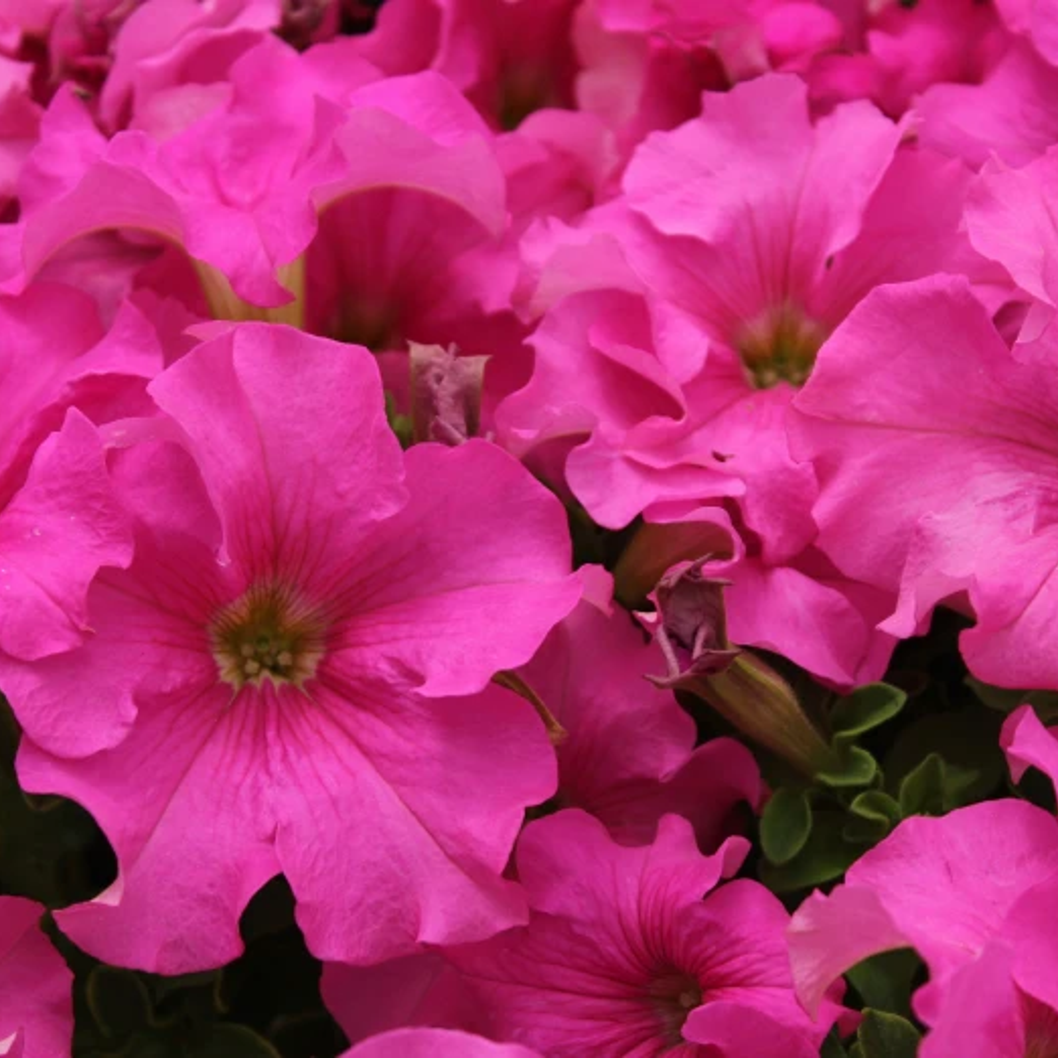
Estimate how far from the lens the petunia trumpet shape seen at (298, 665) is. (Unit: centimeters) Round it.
33 cm.
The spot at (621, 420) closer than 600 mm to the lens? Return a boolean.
True
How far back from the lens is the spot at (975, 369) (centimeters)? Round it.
32 cm.
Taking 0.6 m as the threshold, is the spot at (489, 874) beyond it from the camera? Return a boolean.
False
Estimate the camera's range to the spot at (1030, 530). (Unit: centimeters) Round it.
32 cm.
